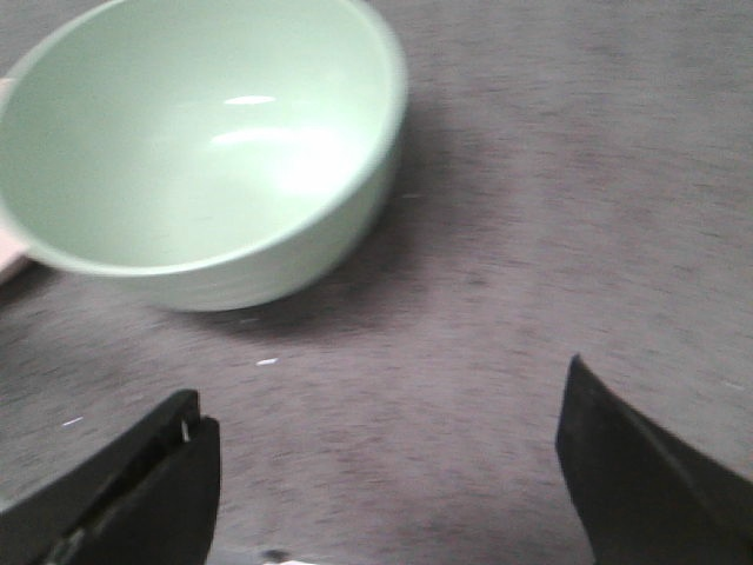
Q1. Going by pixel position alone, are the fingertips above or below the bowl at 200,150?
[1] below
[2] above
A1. [1]

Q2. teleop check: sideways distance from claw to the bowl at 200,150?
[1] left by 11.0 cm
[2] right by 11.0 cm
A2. [1]

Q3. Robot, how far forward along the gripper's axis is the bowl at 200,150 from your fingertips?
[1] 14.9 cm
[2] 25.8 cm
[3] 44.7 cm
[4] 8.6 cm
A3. [2]

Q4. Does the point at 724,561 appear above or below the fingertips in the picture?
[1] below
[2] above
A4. [1]

